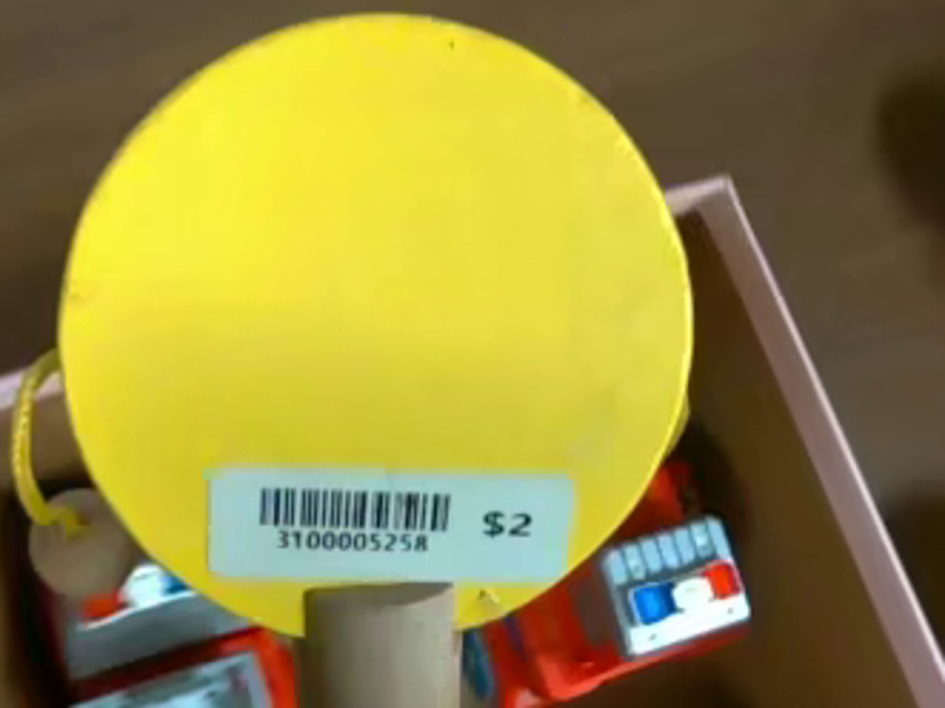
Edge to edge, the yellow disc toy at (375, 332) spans 49 millimetres.
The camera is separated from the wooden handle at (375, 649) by 76 millimetres.
